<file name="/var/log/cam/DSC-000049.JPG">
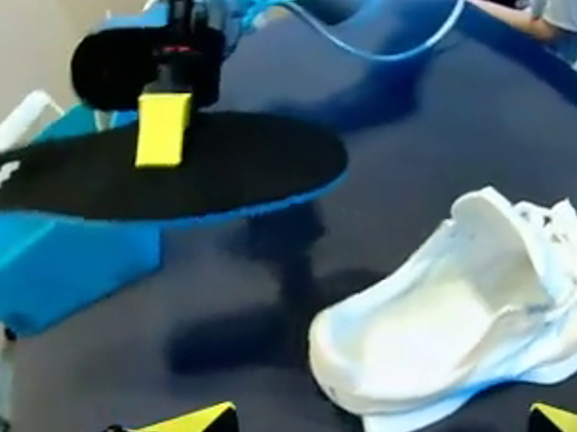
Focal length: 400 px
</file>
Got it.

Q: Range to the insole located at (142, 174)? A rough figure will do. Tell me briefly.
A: About 179mm.
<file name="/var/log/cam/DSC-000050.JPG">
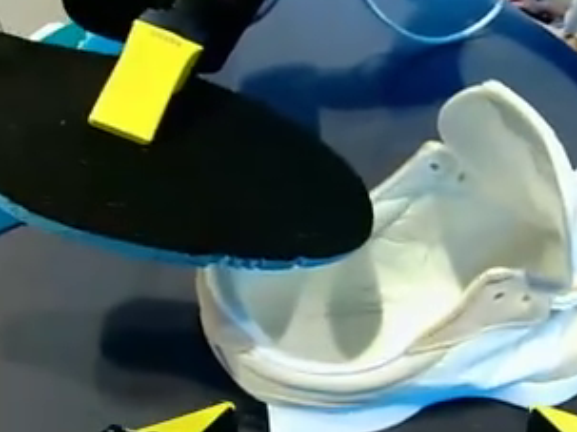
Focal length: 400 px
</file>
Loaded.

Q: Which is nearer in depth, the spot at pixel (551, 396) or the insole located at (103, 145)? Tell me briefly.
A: I'd say the insole located at (103, 145).
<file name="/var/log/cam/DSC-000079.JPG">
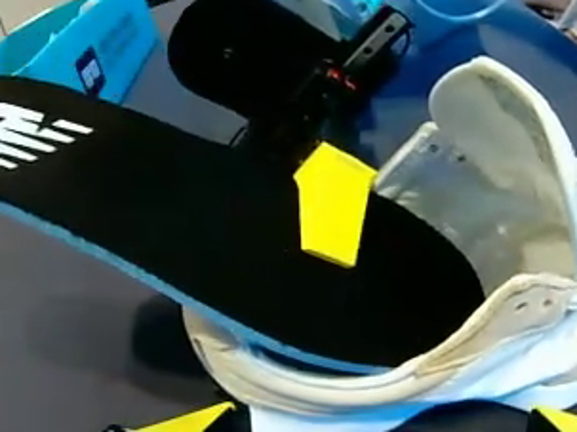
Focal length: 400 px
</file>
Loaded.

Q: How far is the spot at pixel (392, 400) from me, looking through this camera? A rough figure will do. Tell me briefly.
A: Depth: 126mm.
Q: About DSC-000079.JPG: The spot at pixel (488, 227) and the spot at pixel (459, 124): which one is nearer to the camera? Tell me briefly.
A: The spot at pixel (459, 124) is closer.
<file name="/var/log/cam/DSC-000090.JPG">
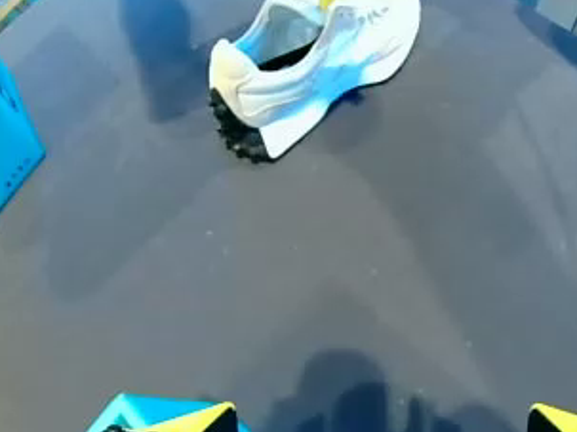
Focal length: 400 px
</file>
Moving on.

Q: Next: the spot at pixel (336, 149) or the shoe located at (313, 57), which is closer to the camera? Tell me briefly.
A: Going with the shoe located at (313, 57).
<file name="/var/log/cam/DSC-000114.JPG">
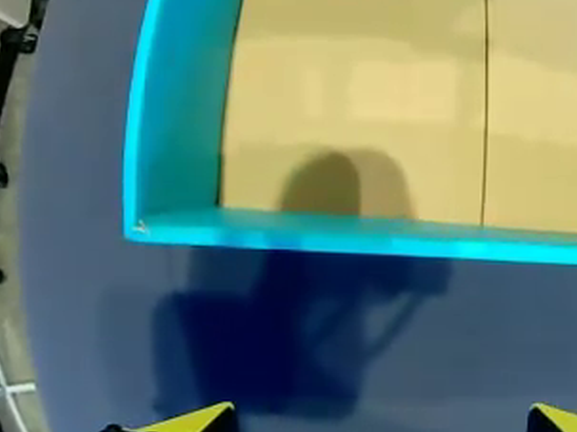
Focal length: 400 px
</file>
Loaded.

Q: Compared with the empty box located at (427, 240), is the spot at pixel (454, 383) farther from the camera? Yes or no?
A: Yes
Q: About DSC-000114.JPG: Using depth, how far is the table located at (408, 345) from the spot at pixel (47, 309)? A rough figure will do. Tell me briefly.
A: 357mm
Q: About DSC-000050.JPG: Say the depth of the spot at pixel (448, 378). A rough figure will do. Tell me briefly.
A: 142mm or so.
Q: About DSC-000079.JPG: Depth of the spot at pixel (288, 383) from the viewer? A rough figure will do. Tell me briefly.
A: Looks like 130mm.
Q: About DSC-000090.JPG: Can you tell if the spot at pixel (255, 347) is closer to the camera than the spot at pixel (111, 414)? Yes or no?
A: No
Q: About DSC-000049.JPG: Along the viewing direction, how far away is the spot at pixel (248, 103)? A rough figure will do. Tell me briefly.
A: Roughly 680mm.
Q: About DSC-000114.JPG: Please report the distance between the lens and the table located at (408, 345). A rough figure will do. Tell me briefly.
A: 310mm from the camera.
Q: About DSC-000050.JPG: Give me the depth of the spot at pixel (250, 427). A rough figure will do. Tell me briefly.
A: 218mm.
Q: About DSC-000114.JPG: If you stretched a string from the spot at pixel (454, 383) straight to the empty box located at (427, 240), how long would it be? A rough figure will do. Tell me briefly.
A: About 205mm.
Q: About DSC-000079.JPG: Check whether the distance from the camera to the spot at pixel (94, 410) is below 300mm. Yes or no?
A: Yes
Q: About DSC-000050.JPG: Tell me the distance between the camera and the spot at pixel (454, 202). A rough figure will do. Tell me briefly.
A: Somewhere near 184mm.
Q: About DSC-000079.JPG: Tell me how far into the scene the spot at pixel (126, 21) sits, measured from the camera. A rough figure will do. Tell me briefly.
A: Roughly 517mm.
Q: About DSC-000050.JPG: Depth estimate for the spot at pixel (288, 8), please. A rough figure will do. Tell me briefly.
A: 724mm.
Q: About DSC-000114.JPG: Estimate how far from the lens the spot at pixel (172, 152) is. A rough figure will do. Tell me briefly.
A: 229mm, roughly.
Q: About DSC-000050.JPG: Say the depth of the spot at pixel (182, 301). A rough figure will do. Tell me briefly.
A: 295mm, roughly.
